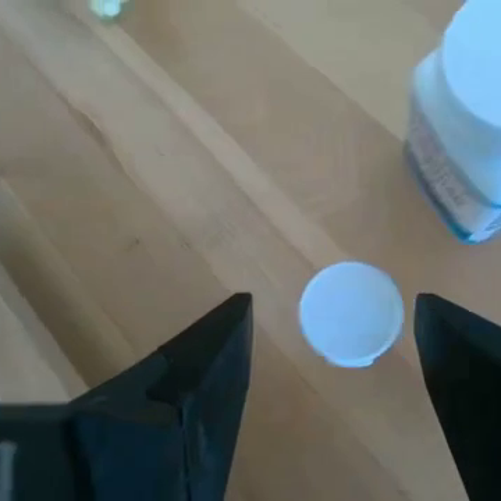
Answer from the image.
**Question:** sideways move needed to align with the small white-capped bottle?
**Answer:** right by 0.2 inches

**Question:** Please report the distance between the lens and the small white-capped bottle.
**Answer:** 4.5 inches

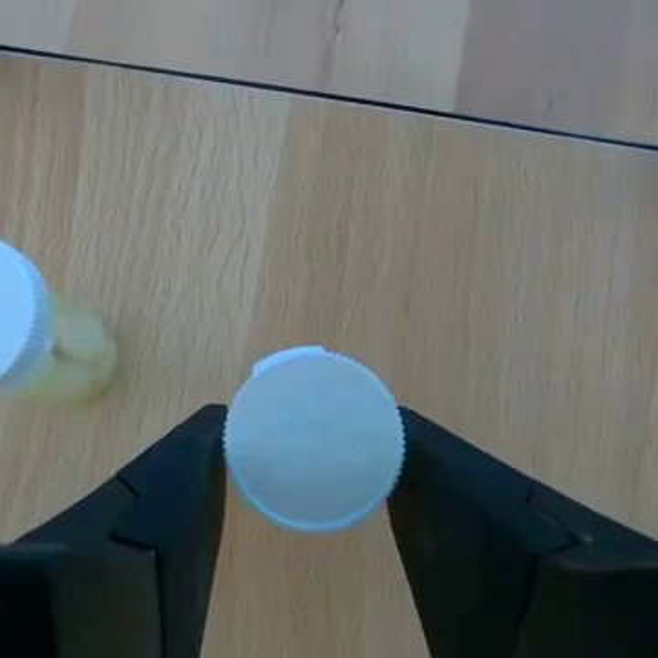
**Question:** Please report the distance between the lens and the white-capped yellow bottle seen at [311, 439].
**Answer:** 3.3 inches

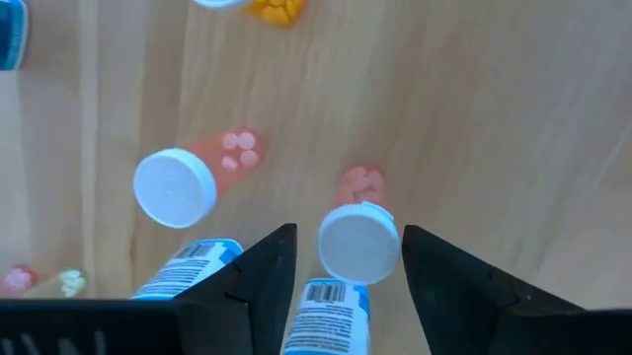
**Question:** Please report the distance between the lens and the white-capped pink bottle.
**Answer:** 4.1 inches

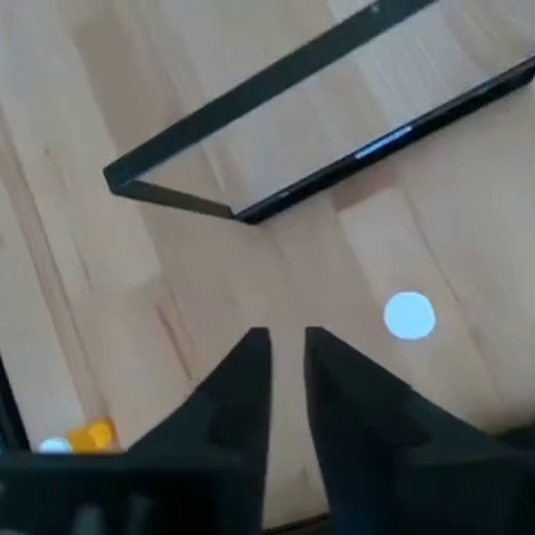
**Question:** Please report the distance between the lens and the small white-capped bottle.
**Answer:** 12.6 inches

